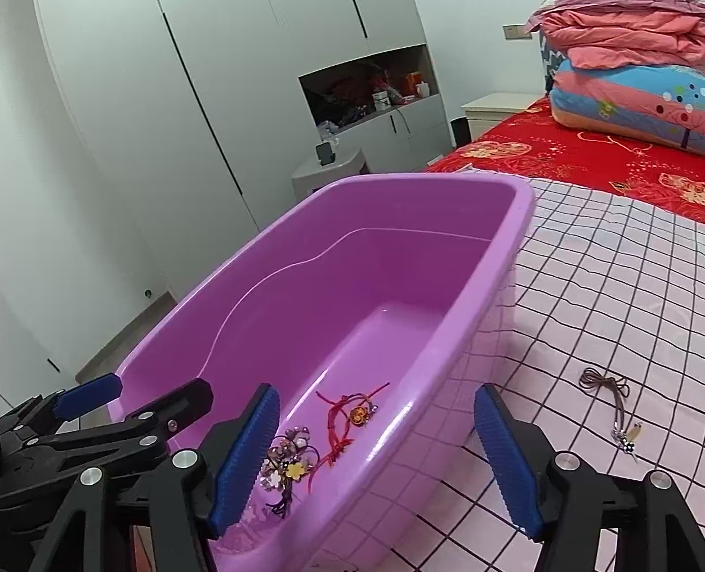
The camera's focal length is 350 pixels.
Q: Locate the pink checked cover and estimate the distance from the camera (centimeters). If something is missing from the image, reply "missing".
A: (x=657, y=320), 30.2 centimeters
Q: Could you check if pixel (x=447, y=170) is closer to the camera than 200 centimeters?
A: yes
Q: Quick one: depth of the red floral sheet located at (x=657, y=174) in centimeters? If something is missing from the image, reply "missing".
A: 55.6 centimeters
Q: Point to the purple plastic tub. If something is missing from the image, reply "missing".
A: (x=494, y=275)
